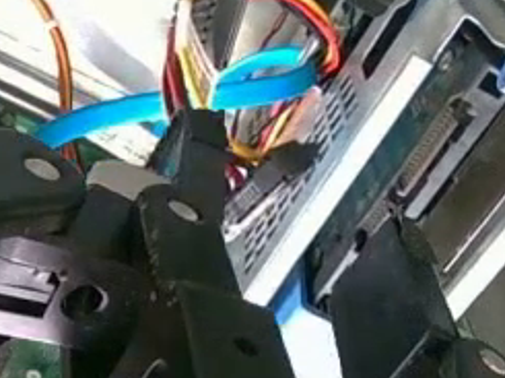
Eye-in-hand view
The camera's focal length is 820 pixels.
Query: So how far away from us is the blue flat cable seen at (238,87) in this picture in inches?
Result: 8.6
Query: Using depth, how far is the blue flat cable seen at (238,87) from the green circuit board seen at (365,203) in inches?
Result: 2.1
